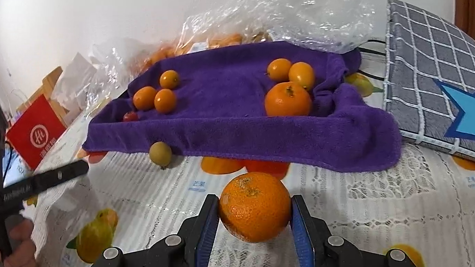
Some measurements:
Q1. Starting at the orange at (254, 201) in the picture, which horizontal direction leads away from the small yellow fruit at (159, 152), left or right?
A1. right

Q2. Which side of the photo, top or bottom, should a crop start from so that the small yellow fruit at (159, 152) disappears before the orange at (254, 201)?
A2. top

Q3. Scanning the image from right to left, is the small yellow fruit at (159, 152) passed before the orange at (254, 201)?
A3. no

Q4. To crop the small yellow fruit at (159, 152) out of the photo while keeping the orange at (254, 201), which edge should you trim from: top or bottom?
A4. top

Q5. If a sonar at the camera pinged, whose echo would come back first, the orange at (254, 201) or the small yellow fruit at (159, 152)?
A5. the orange

